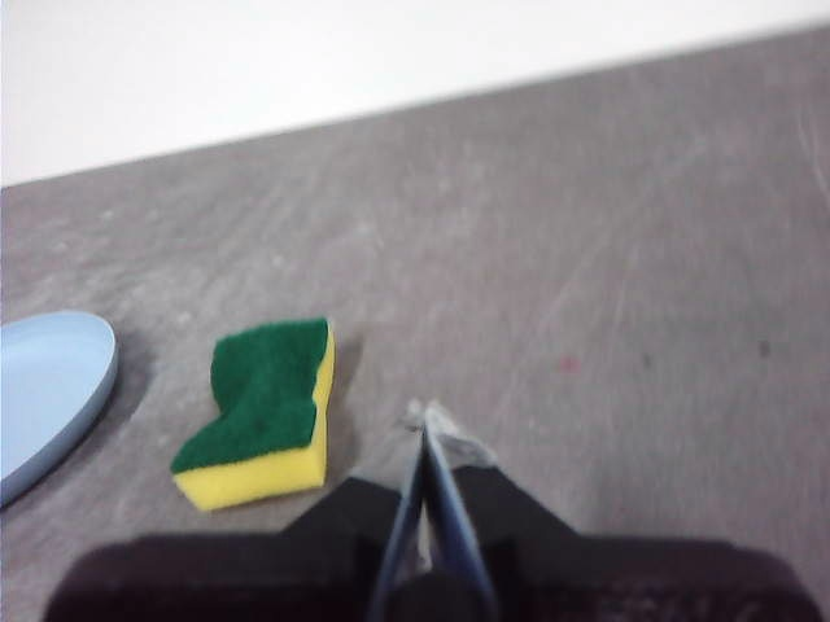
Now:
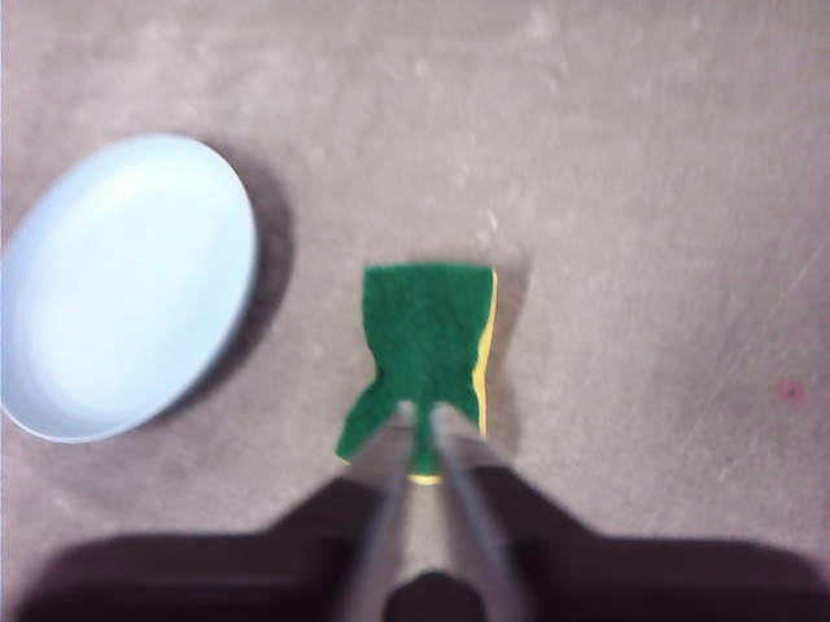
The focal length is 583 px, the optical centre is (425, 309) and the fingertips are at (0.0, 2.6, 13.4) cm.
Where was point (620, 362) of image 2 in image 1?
[439, 378]
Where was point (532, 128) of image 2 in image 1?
[361, 273]
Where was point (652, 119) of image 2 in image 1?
[443, 256]
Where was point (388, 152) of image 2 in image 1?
[246, 305]
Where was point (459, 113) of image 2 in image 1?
[305, 276]
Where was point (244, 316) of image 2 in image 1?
[91, 420]
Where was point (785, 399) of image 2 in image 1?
[565, 369]
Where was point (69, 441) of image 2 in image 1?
out of view
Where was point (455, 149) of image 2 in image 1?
[301, 294]
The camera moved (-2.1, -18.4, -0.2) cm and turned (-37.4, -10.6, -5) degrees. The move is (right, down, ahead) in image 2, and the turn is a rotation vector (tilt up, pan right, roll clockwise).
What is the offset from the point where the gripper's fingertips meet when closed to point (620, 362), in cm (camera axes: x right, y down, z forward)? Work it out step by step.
Match in image 1: (439, 378)
Lens distortion: small
With the camera's turn undone = (439, 378) rotated by (37.4, 10.6, 5) degrees = (576, -34)
Parallax in y = -34 - 362 = -396 px
Pixels from centre = -34 - 309 = -343 px
Depth = (focal length * move down - pixels from centre * move ahead) / parallax = (583 * (-18.4) - (-343) * (-0.2)) / (-396) = (-10727.2 - 68.6) / (-396) = -10795.8 / (-396) = 27.3 cm
Right of the camera = (x - centre x) * depth / focal length = (620 - 425) * 27.3 / 583 = 9.1 cm
Down from the camera = (y - centre y) * depth / focal length = (362 - 309) * 27.3 / 583 = 2.5 cm
Offset = (right, down, depth) - fingertips = (9.1, 2.5, 27.3) - (0.0, 2.6, 13.4) = (9.1, -0.1, 13.9) cm
Between the fingers? no
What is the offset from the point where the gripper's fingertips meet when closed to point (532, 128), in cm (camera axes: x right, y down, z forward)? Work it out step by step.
Match in image 1: (361, 273)
Lens distortion: small
With the camera's turn undone = (361, 273) rotated by (37.4, 10.6, 5) degrees = (496, -199)
Parallax in y = -199 - 128 = -327 px
Pixels from centre = -199 - 309 = -508 px
Depth = (focal length * move down - pixels from centre * move ahead) / parallax = (583 * (-18.4) - (-508) * (-0.2)) / (-327) = (-10727.2 - 101.6) / (-327) = -10828.8 / (-327) = 33.1 cm
Right of the camera = (x - centre x) * depth / focal length = (532 - 425) * 33.1 / 583 = 6.1 cm
Down from the camera = (y - centre y) * depth / focal length = (128 - 309) * 33.1 / 583 = -10.3 cm
Offset = (right, down, depth) - fingertips = (6.1, -10.3, 33.1) - (0.0, 2.6, 13.4) = (6.1, -12.9, 19.7) cm
Between the fingers? no
